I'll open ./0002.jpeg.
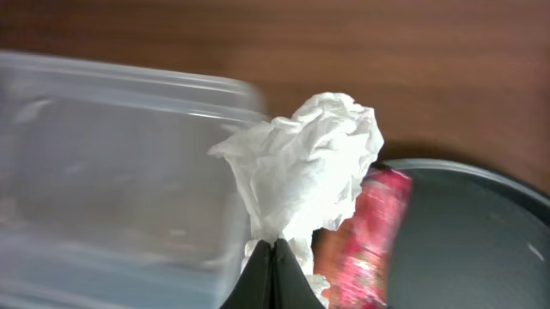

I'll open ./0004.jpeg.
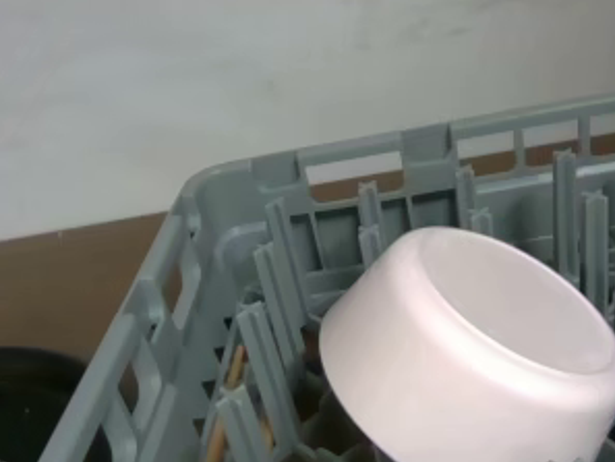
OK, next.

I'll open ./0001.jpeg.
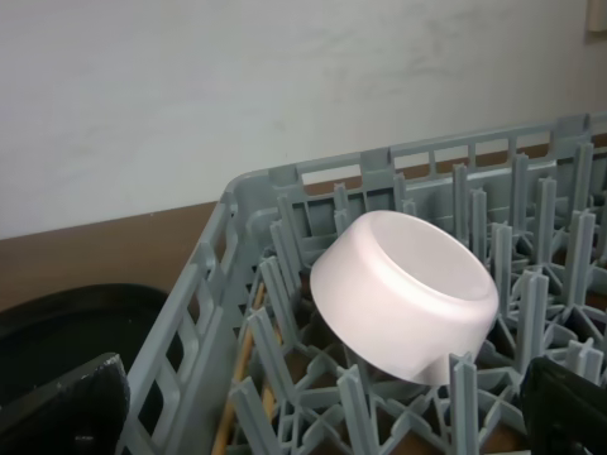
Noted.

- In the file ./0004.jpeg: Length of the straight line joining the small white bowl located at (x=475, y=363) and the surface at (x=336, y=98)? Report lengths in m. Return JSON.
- {"answer_m": 0.418}
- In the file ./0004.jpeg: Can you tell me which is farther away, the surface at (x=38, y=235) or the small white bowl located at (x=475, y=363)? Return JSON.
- {"answer": "surface at (x=38, y=235)"}
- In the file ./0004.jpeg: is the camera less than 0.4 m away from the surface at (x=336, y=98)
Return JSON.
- {"answer": false}
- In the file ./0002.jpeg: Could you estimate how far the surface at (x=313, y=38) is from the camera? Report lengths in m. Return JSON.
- {"answer_m": 0.301}
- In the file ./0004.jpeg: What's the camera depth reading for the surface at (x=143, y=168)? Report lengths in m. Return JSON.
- {"answer_m": 0.637}
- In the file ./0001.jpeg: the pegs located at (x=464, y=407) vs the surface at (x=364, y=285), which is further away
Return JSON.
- {"answer": "surface at (x=364, y=285)"}
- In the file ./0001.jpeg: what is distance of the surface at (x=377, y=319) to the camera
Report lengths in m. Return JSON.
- {"answer_m": 0.216}
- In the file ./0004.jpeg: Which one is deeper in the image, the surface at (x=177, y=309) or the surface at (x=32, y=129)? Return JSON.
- {"answer": "surface at (x=32, y=129)"}
